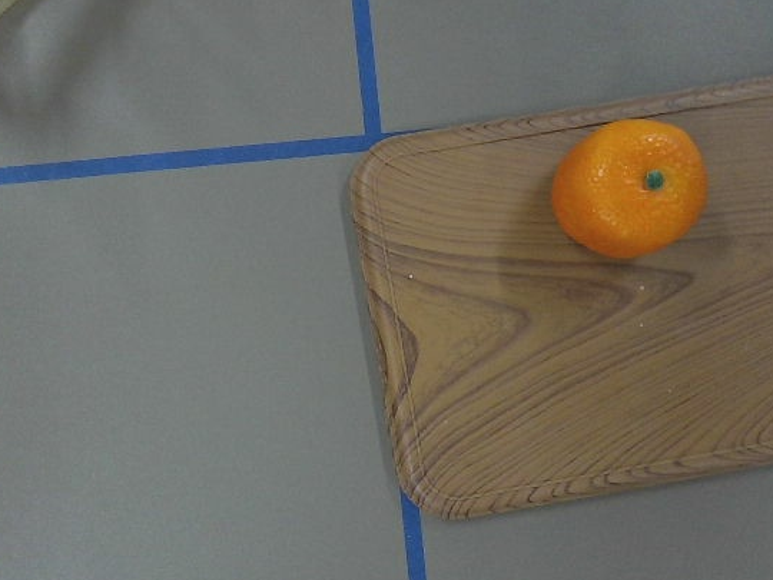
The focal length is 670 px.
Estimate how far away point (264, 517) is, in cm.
38.5
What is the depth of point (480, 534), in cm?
38.2
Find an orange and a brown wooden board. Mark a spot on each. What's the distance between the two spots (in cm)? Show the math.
Orange: pixel (630, 184), depth ≈ 34.5 cm
Brown wooden board: pixel (554, 373), depth ≈ 38.4 cm
Offset in the image plane ≈ 10.7 cm
Depth offset = 38.4 - 34.5 = 3.9 cm
Straight-line distance = sqrt(offset in the image plane^2 + depth offset^2) = sqrt(10.7^2 + 3.9^2) = 11.4 cm
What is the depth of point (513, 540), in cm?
38.2
